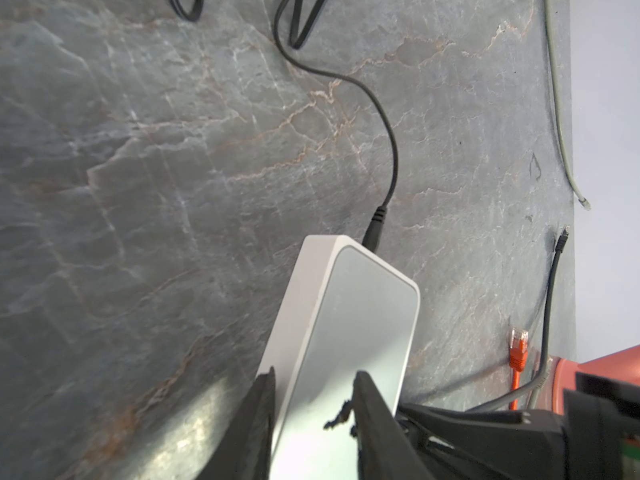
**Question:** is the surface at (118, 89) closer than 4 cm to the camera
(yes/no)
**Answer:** no

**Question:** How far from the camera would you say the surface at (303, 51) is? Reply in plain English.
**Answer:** Roughly 12.4 cm from the viewpoint.

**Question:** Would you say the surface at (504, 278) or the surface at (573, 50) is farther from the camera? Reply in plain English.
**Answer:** The surface at (573, 50), it's more distant.

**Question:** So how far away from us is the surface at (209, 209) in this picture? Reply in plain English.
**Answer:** Roughly 9.9 cm from the viewpoint.

